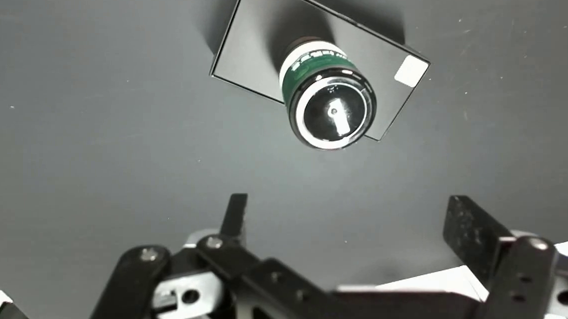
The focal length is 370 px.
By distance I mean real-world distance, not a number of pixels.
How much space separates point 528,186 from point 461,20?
0.31m

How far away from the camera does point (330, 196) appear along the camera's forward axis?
55.5 centimetres

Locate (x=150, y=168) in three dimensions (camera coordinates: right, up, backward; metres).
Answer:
(-0.181, -0.013, -0.495)

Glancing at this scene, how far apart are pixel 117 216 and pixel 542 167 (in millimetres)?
641

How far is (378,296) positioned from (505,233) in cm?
6.2

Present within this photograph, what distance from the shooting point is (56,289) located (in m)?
0.59

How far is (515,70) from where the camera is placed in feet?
1.56

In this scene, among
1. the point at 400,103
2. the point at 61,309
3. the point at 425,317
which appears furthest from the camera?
the point at 61,309

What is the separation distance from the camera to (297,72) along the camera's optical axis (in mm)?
273

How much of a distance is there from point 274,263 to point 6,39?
17.58 inches

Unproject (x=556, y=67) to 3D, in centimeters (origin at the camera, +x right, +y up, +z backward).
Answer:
(35.0, 11.9, -47.8)

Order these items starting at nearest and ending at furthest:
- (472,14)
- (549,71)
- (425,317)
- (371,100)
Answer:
(425,317) → (371,100) → (472,14) → (549,71)

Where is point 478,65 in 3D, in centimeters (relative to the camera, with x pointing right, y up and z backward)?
(24.5, 11.9, -46.7)

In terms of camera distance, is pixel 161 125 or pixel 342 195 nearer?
pixel 161 125

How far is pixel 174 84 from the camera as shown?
43.9 cm

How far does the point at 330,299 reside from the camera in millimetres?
82

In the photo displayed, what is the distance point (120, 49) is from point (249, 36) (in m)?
0.17

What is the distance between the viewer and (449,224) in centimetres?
16.0

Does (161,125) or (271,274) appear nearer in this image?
(271,274)

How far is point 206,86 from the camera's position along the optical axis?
1.458 ft

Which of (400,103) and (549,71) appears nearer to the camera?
(400,103)

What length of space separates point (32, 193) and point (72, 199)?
50 mm

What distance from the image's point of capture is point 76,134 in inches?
18.03
